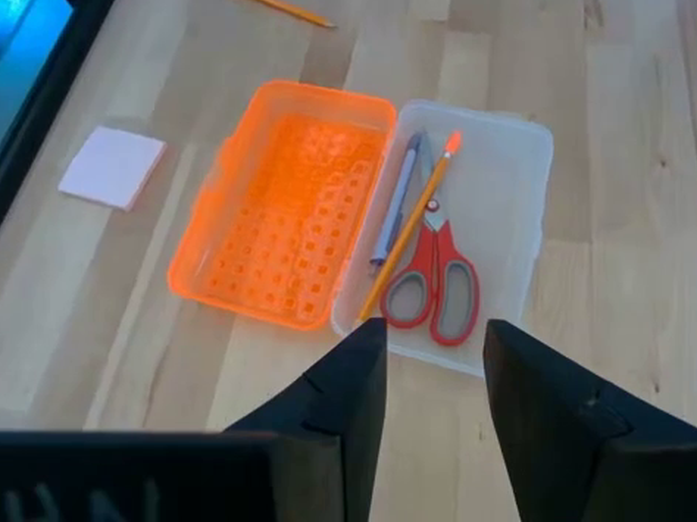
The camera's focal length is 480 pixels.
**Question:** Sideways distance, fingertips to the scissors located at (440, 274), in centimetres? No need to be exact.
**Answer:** Right by 3 cm.

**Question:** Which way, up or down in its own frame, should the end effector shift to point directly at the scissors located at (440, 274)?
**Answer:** Down.

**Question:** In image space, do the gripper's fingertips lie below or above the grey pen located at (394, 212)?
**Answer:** Below.

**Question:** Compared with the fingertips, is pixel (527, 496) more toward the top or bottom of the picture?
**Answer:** Bottom.

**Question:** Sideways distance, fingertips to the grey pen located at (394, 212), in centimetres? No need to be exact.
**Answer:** Left by 1 cm.

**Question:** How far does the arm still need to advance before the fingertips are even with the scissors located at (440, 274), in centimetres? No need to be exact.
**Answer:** 26 cm.

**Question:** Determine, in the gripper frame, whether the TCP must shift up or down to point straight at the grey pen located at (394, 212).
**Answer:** Down.

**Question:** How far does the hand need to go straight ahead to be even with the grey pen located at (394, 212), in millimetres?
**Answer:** 295 mm.

